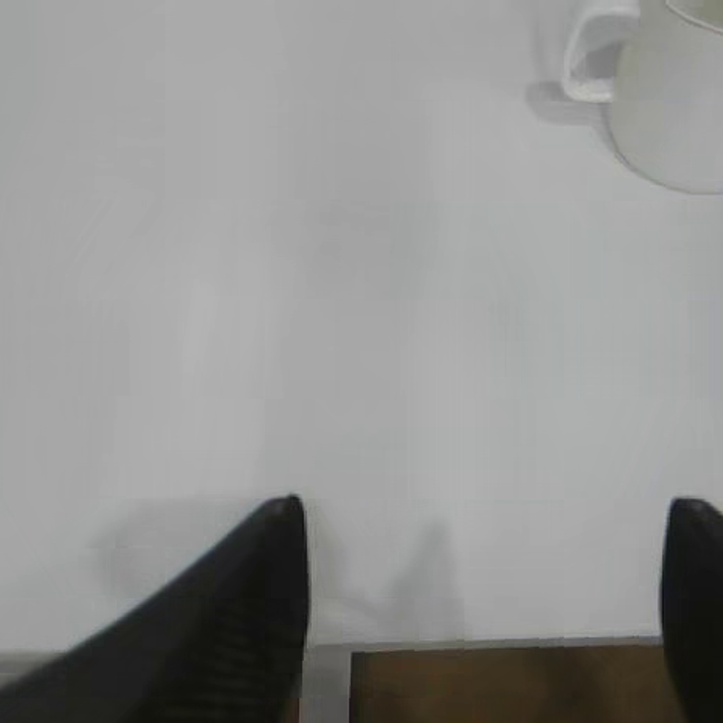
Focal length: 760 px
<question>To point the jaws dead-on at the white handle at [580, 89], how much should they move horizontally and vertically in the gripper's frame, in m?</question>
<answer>You'd move 0.054 m right and 0.055 m up.</answer>
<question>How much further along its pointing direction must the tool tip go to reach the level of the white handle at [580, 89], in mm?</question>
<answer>Close to 307 mm.</answer>
